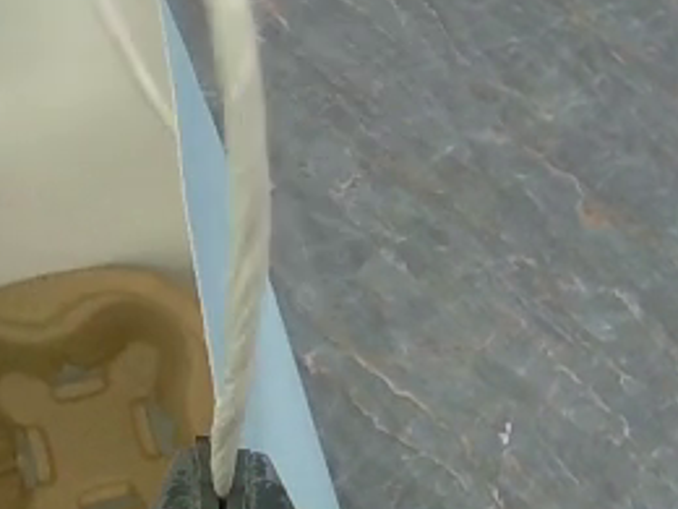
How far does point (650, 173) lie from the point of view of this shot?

24.7 in.

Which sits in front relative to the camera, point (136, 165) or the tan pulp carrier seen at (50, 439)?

Point (136, 165).

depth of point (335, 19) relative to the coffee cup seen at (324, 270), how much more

Coffee cup not found.

